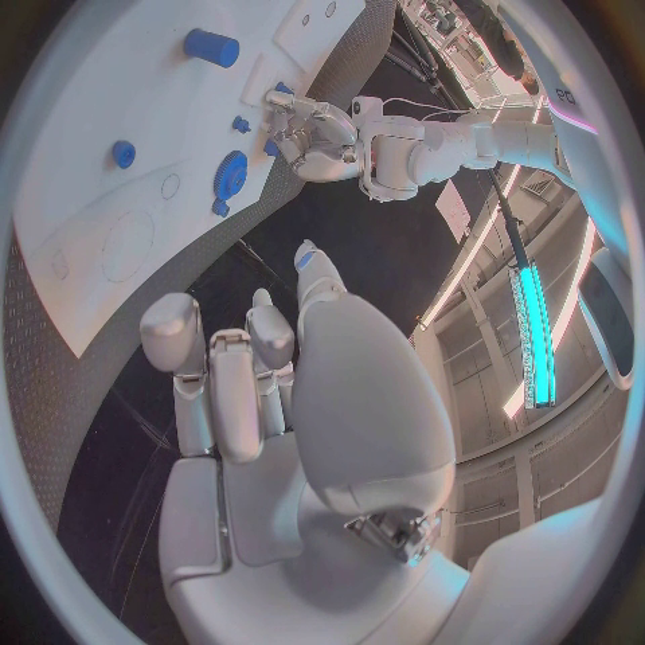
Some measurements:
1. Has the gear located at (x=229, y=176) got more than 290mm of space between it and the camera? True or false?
False
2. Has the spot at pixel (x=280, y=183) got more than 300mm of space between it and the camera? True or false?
True
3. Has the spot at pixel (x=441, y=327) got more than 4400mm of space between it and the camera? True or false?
False
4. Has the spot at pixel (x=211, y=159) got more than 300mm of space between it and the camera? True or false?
False
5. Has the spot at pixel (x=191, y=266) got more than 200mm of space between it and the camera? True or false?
True
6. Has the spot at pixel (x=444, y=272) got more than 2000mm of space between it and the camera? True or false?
False
